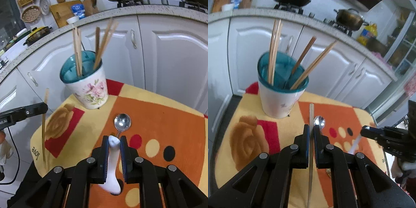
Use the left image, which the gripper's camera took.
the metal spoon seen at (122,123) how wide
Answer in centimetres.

Approx. 4.0 centimeters.

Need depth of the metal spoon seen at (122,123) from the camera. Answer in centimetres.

Approx. 24.4 centimeters.

